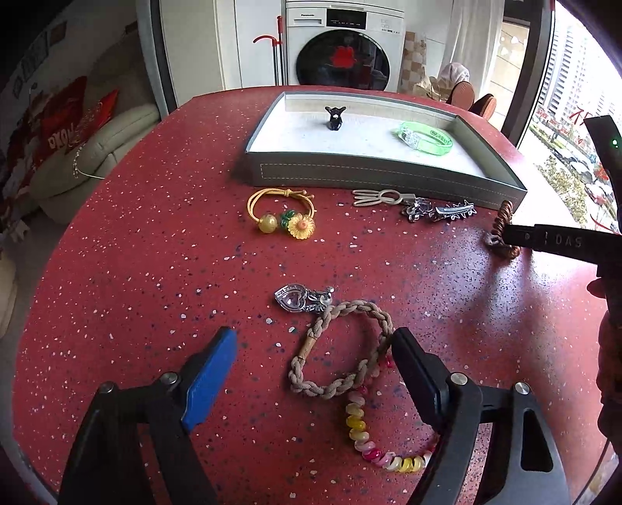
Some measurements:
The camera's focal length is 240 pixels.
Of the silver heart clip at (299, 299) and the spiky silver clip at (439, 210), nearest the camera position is the silver heart clip.
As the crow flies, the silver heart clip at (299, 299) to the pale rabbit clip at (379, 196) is 5 in.
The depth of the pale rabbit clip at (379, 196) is 8 in.
